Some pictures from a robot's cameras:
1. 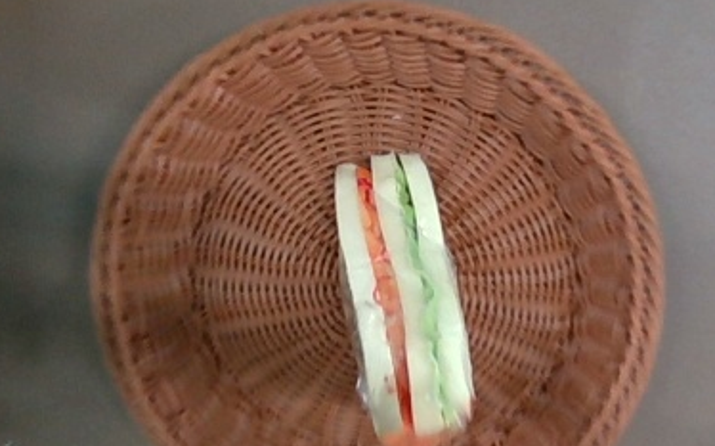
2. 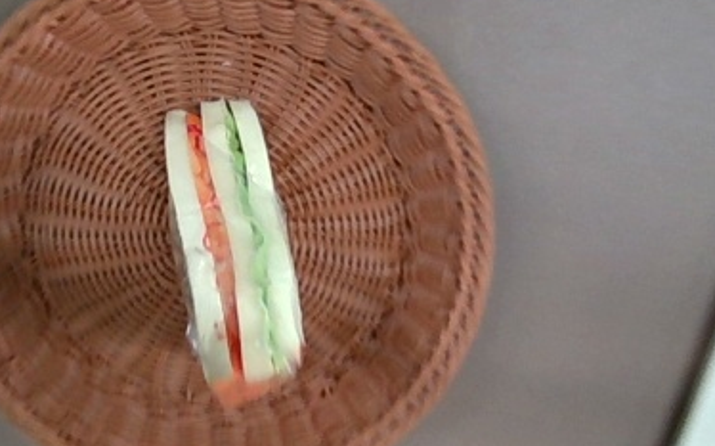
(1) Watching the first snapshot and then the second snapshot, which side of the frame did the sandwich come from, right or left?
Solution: right
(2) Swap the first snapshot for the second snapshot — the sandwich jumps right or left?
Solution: left
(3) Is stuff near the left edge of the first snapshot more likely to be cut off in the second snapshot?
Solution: yes
